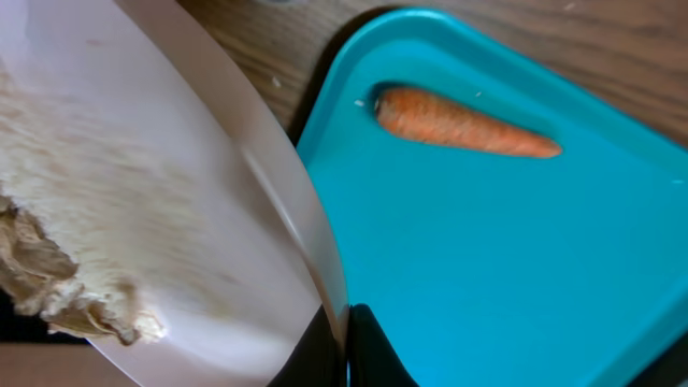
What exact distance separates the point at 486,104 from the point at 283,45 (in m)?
0.13

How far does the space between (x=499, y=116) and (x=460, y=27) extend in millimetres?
66

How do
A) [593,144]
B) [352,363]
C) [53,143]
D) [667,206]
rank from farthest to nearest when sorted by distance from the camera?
[667,206] > [593,144] > [53,143] > [352,363]

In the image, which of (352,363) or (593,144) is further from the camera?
(593,144)

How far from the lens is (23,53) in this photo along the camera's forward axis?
86mm

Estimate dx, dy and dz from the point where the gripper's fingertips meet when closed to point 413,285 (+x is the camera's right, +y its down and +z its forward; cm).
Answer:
(5.5, 3.9, 18.4)

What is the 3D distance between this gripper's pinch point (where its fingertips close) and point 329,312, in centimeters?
2.1

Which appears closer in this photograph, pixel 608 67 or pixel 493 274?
pixel 608 67

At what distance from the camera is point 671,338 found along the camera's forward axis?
350 millimetres

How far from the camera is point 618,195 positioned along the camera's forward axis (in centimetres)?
27.1

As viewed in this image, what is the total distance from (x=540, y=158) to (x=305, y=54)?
0.573 ft

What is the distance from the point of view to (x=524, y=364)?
0.36m

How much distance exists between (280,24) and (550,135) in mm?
189

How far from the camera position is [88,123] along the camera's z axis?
0.09m

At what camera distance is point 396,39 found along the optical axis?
0.19 meters

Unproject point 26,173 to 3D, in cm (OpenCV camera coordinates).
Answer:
(-9.8, -0.6, 10.6)

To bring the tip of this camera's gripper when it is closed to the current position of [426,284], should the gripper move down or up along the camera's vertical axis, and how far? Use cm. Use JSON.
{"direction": "down", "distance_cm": 3.8}

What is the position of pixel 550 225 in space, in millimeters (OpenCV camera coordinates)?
(162, 24, 274)

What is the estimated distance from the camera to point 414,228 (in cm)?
25.3

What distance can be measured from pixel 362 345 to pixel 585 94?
22.6 cm

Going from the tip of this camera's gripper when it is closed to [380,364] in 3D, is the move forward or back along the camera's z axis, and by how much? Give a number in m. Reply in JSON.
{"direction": "back", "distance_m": 0.034}

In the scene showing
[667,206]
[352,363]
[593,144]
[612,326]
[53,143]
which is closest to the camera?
[352,363]

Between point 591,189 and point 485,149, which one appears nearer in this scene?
point 485,149

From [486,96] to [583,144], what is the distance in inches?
3.51

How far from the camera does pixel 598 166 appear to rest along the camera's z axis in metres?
0.25

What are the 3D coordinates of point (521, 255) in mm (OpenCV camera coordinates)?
(144, 49, 284)

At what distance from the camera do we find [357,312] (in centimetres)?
8.4
